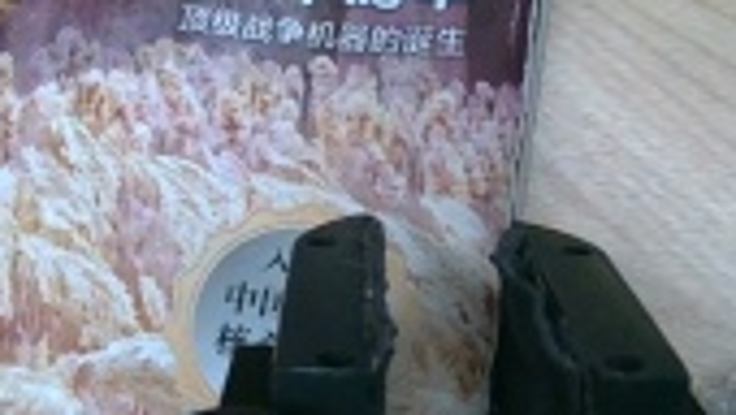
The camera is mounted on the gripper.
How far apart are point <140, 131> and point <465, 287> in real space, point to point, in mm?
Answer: 51 mm
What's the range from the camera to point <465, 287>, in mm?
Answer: 98 mm
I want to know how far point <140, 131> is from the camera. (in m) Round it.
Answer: 0.12 m
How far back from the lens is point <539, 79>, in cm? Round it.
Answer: 13 cm
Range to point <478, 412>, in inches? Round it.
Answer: 4 in
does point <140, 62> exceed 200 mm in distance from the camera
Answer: no
